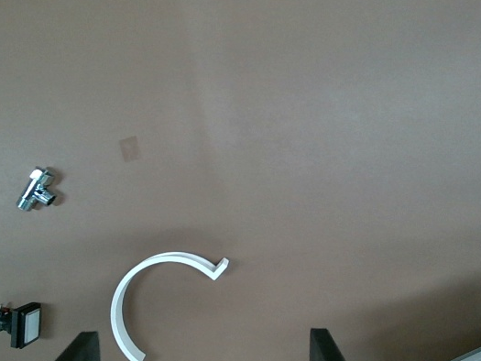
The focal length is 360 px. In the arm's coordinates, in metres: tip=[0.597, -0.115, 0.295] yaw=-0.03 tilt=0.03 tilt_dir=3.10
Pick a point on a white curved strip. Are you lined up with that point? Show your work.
White curved strip: at (118, 314)
Spot straight below the gripper: (227, 229)
Error right in the image ≈ -0.144 m
Error up in the image ≈ -0.109 m
Image right, in the arm's axes = (cos(yaw), sin(yaw)) = (cos(-0.03), sin(-0.03)) = (1.000, -0.030)
Image up, in the arm's axes = (-sin(yaw), cos(yaw)) = (0.030, 1.000)
Move = error right · image right + error up · image up = -0.144 · (1.000, -0.030) + (-0.109) · (0.030, 1.000) = (-0.147, -0.105) m
Target = tip + move = (0.597, -0.115) + (-0.147, -0.105) = (0.450, -0.220) m
Length of the move = √((-0.147)² + (-0.105)²) = 0.181 m
Lined up (within 0.02 m)? 0.181 ≥ 0.02, so no
